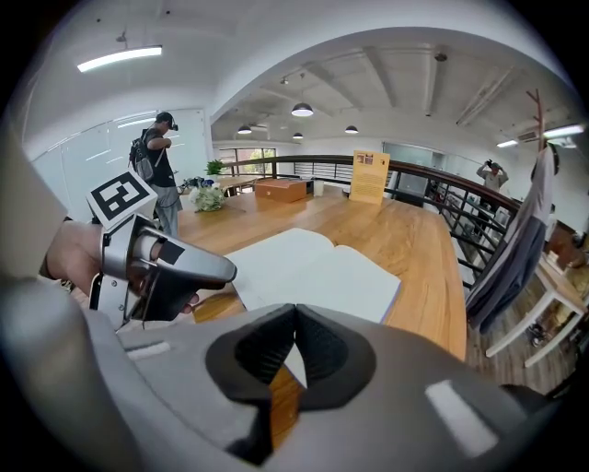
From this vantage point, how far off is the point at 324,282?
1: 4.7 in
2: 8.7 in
2
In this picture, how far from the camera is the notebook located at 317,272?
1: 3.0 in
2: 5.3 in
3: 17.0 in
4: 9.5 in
4
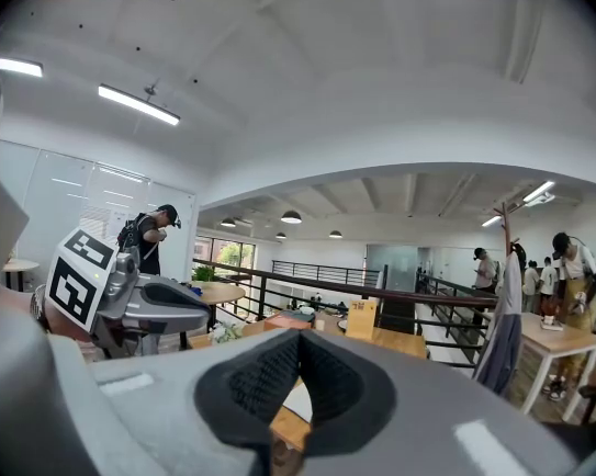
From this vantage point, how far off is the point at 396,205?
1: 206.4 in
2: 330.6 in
1
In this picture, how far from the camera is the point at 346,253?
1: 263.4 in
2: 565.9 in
1
